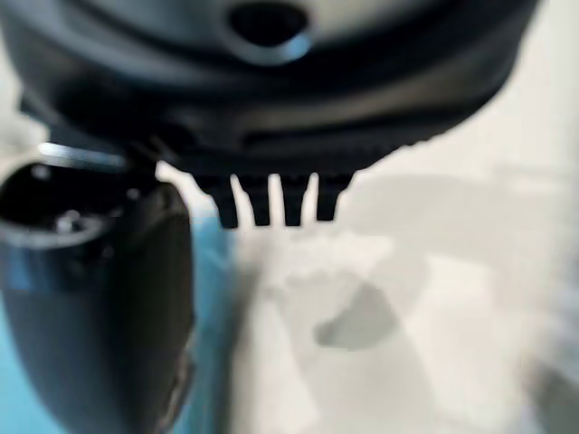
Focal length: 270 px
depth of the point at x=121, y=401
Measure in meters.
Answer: about 0.085 meters
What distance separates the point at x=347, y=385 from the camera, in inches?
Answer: about 7.7 inches
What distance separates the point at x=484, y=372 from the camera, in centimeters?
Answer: about 18.7 centimeters
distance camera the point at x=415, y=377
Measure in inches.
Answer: about 7.4 inches
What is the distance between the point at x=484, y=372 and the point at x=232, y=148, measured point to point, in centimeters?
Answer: about 22.5 centimeters
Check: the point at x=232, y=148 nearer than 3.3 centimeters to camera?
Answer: nope
